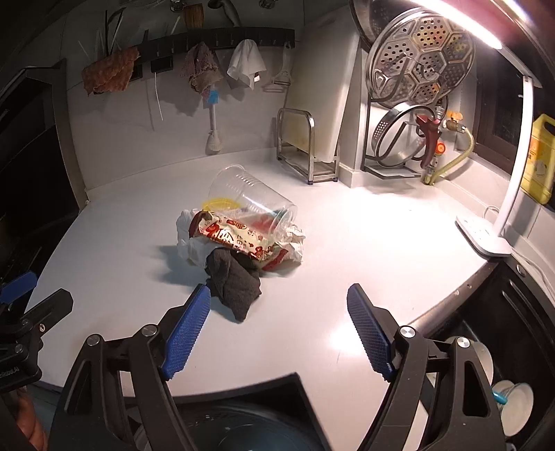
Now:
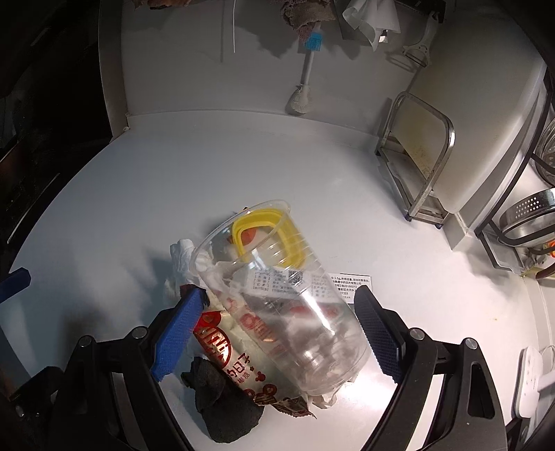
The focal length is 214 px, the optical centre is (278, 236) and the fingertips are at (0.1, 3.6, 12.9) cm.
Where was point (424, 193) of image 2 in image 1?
[311, 162]
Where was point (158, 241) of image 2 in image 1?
[155, 240]
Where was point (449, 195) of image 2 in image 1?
[323, 153]
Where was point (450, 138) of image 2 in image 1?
[310, 122]
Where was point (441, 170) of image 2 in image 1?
[313, 142]
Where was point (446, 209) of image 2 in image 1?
[327, 162]
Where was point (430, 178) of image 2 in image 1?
[309, 151]
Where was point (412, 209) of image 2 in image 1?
[309, 176]
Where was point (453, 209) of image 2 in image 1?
[329, 157]
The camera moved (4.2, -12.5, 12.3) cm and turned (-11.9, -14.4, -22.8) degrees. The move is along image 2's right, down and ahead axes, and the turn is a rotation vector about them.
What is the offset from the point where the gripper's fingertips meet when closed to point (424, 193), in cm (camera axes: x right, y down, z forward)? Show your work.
Same point in image 1: (311, 162)
Lens distortion: noticeable, but triangulation still works here
Corrected for the turn = (311, 162) rotated by (11.9, 14.4, 22.8) degrees = (417, 133)
Shift in y = 133 - 193 = -60 px
Pixels from centre = 133 - 236 = -103 px
Depth = (focal length · move down - pixels from centre · move ahead) / shift = (214 · (-12.5) - (-103) · 12.3) / (-60) = (-2675 - (-1266.9)) / (-60) = -1408.1 / (-60) = 23.5 cm
Right of the camera ≈ 19.6 cm
Down from the camera ≈ -5.9 cm
From the fingertips = (right, down, depth) - fingertips = (19.6, -5.9, 23.5) - (0.1, 3.6, 12.9) = (19.5, -9.5, 10.6) cm
If I closed now, would that point be between the fingertips? no
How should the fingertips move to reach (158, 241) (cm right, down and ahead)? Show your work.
Same point in image 1: (155, 240)
Lens distortion: too large to triangulate
Depth by eye ≈ 21.8 cm
Right of the camera ≈ -13.9 cm
Down from the camera ≈ 0.5 cm
From the fingertips = (right, down, depth) - fingertips = (-13.9, 0.5, 21.8) - (0.1, 3.6, 12.9) = (-14.0, -3.1, 8.9) cm
If I closed now, would that point be between the fingertips? no
